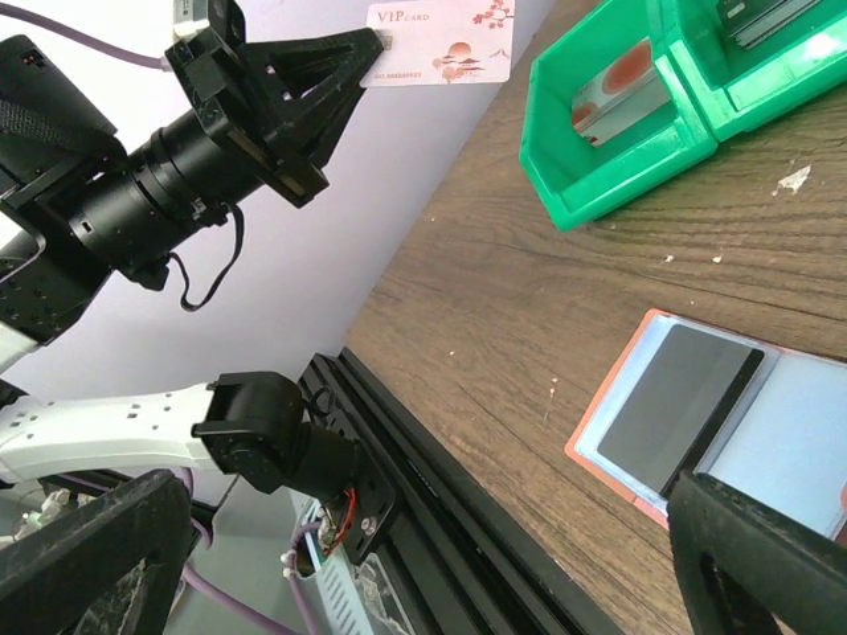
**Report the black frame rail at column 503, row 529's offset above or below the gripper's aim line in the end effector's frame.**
down 19.5 cm

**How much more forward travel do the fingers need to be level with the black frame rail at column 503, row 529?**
17.3 cm

